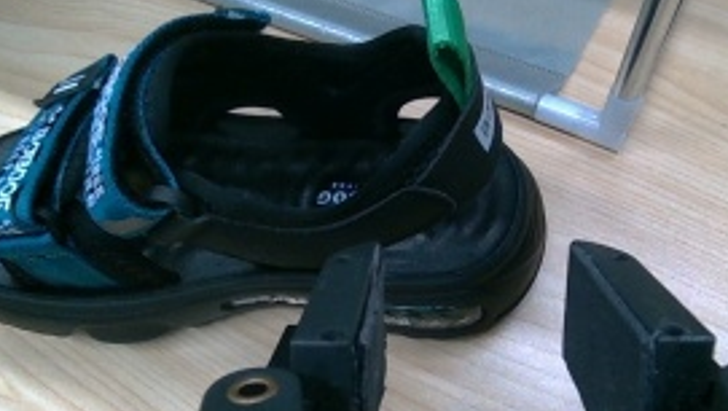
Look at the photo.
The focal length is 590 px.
What depth would a depth sensor at the camera report for the spot at pixel x=680, y=380 in centimeters?

6.7

From where this photo was taken, how far away is the spot at pixel x=278, y=184 in centimeters?

19.9

Taking depth into account, what's the distance between the spot at pixel x=6, y=291 and the spot at pixel x=366, y=63 in centimeters?

12.5

Given the spot at pixel x=366, y=63 and the spot at pixel x=200, y=192, return the one closer to the camera.

spot at pixel x=200, y=192

In terms of distance from the camera, does the spot at pixel x=487, y=396 exceed the spot at pixel x=651, y=92?

No

I'd like the distance from the camera to the spot at pixel x=6, y=291. (Unit: centimeters)

18.2

